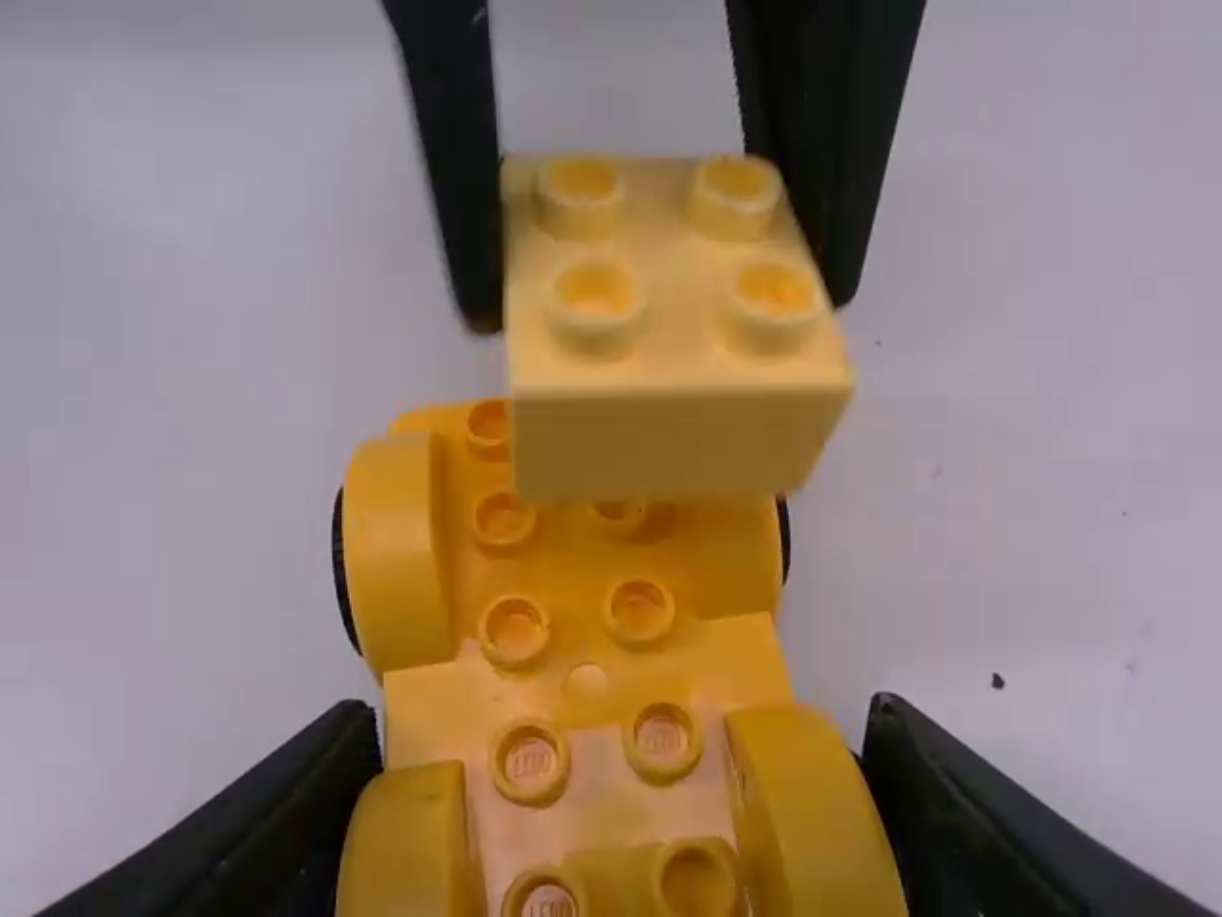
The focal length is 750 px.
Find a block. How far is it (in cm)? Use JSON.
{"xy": [680, 367], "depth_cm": 6.6}
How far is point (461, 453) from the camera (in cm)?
10.7
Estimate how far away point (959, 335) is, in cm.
15.1
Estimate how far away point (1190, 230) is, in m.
0.166
